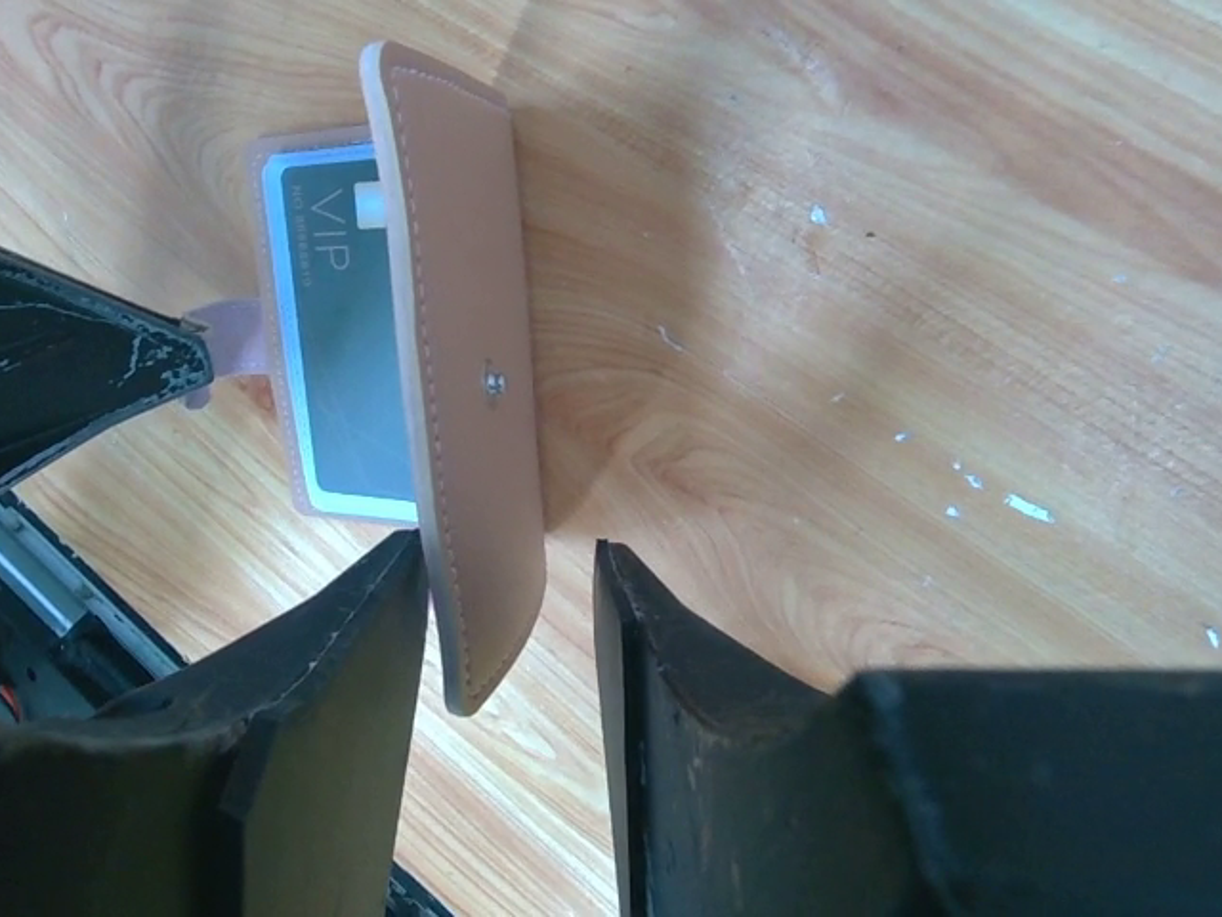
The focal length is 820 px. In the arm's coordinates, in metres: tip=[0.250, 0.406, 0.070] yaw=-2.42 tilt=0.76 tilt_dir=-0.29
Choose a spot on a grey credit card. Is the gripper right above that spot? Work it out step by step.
Grey credit card: pixel (319, 182)
Spot straight below the gripper: (619, 476)
Gap right in the picture ≈ -0.074 m
Gap up in the picture ≈ 0.069 m
Picture right, in the arm's axes = (cos(yaw), sin(yaw)) = (cos(-2.42), sin(-2.42)) = (-0.751, -0.661)
Picture up, in the arm's axes = (-sin(yaw), cos(yaw)) = (0.661, -0.751)
Move = gap right × picture right + gap up × picture up = -0.074 × (-0.751, -0.661) + 0.069 × (0.661, -0.751) = (0.101, -0.003) m
Target = tip + move = (0.250, 0.406) + (0.101, -0.003) = (0.351, 0.403) m
Distance to move = √(0.101² + (-0.003)²) = 0.101 m
Lined up (within 0.02 m)? 0.101 ≥ 0.02, so no
